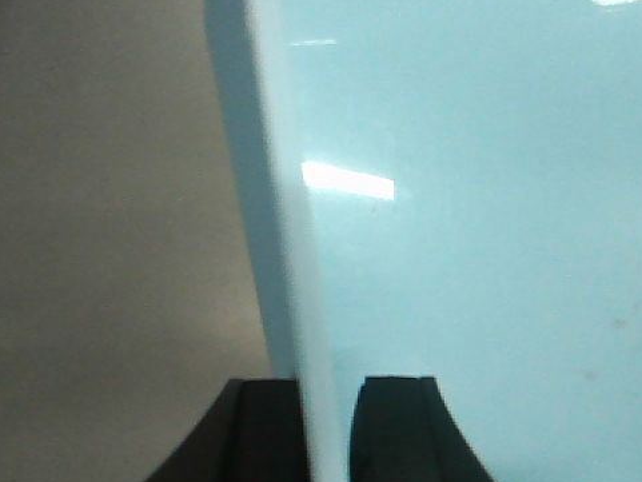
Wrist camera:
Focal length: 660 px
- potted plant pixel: Not in frame.
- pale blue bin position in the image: (511, 278)
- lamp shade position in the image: No lamp shade in this image.
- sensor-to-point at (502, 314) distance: 0.176 meters.
